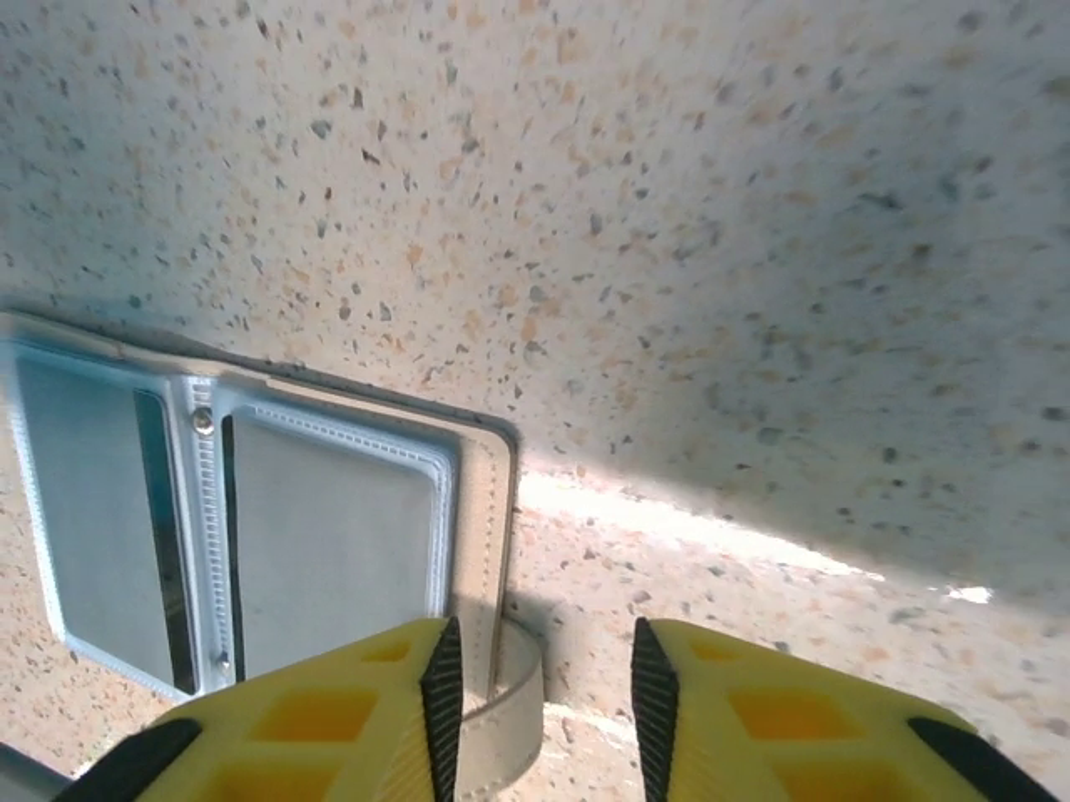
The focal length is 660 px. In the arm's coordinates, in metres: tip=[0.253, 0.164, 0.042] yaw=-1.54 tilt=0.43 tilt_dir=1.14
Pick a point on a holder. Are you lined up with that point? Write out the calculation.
Holder: at (335, 537)
Where the gripper would land: (615, 545)
Gap right in the image: about -0.060 m
Gap up in the image: about -0.006 m
Image right, in the arm's axes = (cos(yaw), sin(yaw)) = (cos(-1.54), sin(-1.54)) = (0.031, -1.000)
Image up, in the arm's axes = (-sin(yaw), cos(yaw)) = (1.000, 0.031)
Move = gap right * image right + gap up * image up = -0.060 * (0.031, -1.000) + (-0.006) * (1.000, 0.031) = (-0.008, 0.060) m
New position = tip + move = (0.253, 0.164) + (-0.008, 0.060) = (0.245, 0.224) m
Length of the move = sqrt((-0.008)^2 + 0.060^2) = 0.061 m
Lined up (within 0.02 m)? 0.061 >= 0.02, so no
